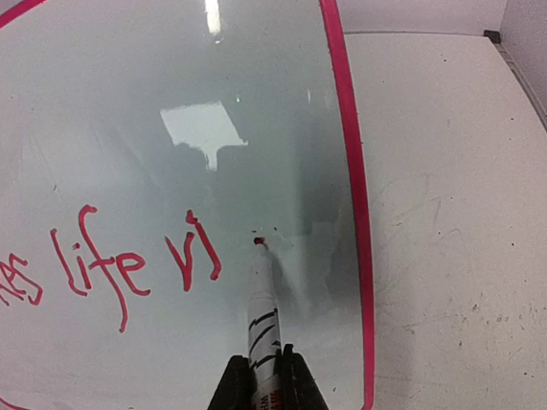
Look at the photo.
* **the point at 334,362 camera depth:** 161 millimetres
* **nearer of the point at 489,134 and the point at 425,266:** the point at 425,266
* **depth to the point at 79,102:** 113 millimetres
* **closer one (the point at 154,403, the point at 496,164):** the point at 154,403
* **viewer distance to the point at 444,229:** 272 millimetres
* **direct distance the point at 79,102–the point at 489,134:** 383 millimetres
